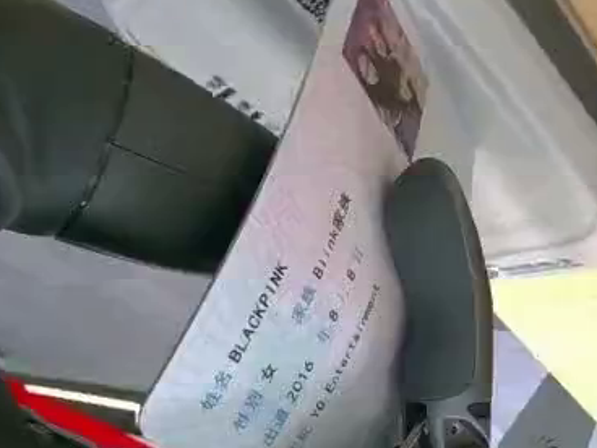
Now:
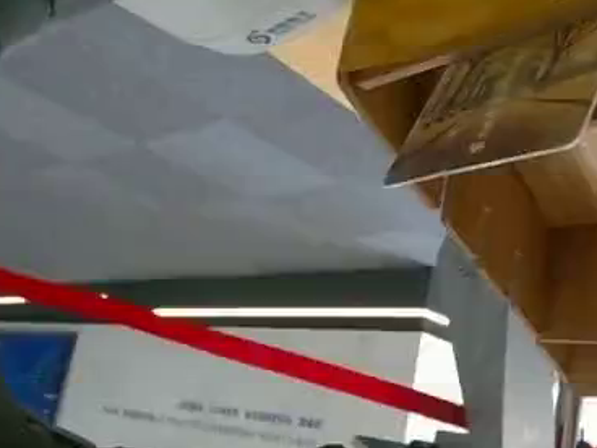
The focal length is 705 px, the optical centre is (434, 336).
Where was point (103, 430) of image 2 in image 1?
out of view
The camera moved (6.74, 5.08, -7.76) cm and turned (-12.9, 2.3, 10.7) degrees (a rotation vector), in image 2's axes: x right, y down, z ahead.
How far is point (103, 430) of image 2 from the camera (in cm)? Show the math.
Same point in image 1: out of view, so can't triangulate
Estimated depth ~ 434.3 cm
